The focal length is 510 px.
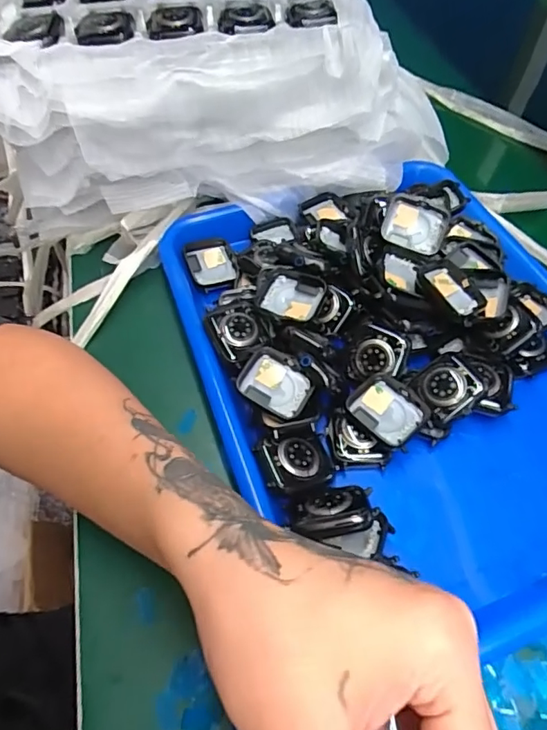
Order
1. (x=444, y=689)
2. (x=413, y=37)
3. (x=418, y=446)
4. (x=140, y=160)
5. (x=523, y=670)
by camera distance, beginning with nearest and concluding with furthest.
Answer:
(x=444, y=689) < (x=523, y=670) < (x=418, y=446) < (x=140, y=160) < (x=413, y=37)

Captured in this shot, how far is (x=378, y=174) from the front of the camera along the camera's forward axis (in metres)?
0.40

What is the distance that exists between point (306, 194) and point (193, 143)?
0.314 ft

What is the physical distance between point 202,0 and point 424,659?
0.42 meters

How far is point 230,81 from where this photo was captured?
0.34 meters

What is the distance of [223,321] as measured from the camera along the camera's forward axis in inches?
13.07

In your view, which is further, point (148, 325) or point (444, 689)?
point (148, 325)

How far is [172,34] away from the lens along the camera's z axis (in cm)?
34.0

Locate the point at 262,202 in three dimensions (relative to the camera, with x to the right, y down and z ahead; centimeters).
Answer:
(-0.9, -13.0, 40.5)

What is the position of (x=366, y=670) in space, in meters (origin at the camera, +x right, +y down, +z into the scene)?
(0.027, 0.089, 0.155)

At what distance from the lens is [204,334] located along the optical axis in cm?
33.5

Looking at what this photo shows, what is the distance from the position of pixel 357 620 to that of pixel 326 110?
323 millimetres

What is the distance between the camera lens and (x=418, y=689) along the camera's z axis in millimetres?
152

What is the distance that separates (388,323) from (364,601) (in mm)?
195

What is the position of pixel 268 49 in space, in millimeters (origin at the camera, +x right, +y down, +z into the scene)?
(-3, -217, 340)

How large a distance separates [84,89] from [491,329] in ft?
1.00

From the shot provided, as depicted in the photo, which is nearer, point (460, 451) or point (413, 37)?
point (460, 451)

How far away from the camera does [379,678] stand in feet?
0.51

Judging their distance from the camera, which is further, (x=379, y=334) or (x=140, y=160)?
(x=140, y=160)

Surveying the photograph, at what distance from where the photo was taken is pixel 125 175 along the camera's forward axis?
14.73 inches

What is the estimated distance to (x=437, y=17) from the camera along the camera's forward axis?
0.82m

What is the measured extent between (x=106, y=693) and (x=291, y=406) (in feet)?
0.56

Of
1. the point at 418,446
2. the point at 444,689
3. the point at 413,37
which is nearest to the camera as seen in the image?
the point at 444,689
